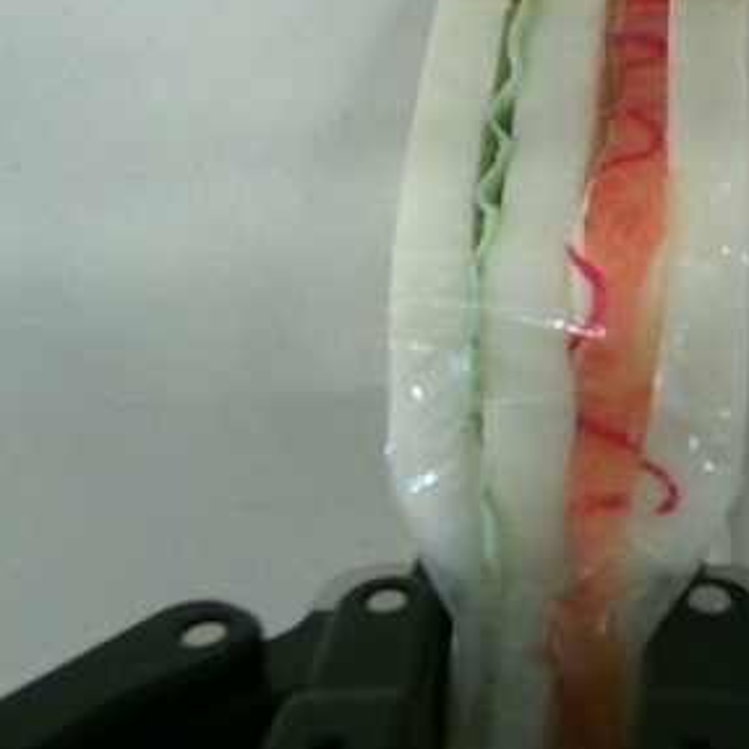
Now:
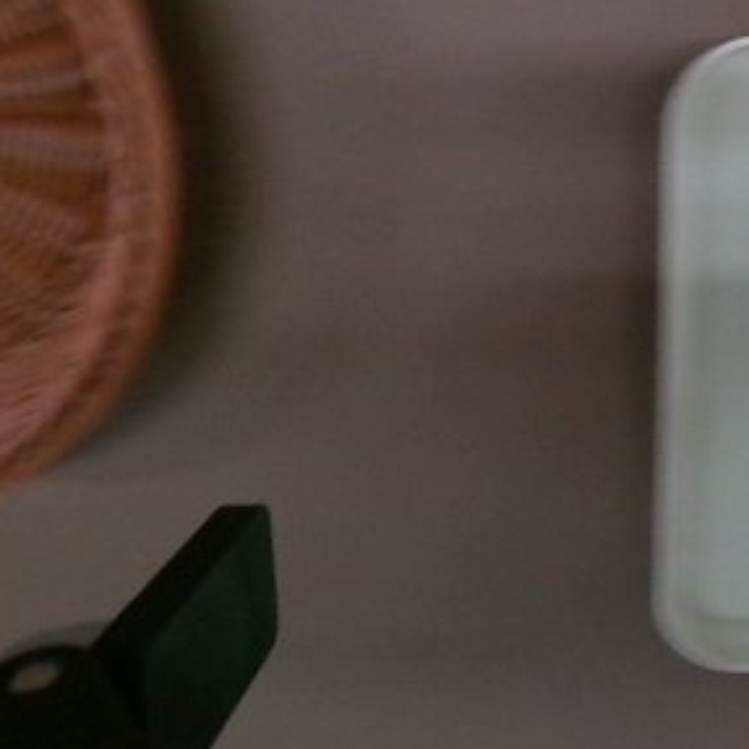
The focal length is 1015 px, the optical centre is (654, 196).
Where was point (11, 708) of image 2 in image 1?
on the gripper
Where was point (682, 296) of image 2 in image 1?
out of view
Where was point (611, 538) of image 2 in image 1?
out of view
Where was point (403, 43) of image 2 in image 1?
out of view
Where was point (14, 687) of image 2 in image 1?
on the gripper
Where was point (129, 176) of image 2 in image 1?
out of view
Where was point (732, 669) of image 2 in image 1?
out of view
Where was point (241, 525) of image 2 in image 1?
on the gripper
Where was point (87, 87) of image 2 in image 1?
out of view
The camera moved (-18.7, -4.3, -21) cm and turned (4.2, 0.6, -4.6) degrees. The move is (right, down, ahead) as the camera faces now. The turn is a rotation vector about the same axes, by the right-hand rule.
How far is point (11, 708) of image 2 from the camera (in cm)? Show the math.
In image 1: it moves with the camera, so can't triangulate
Depth by eye ~ 9.9 cm
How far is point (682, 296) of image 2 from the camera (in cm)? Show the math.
In image 1: out of view, so can't triangulate
Depth by eye ~ 39.0 cm
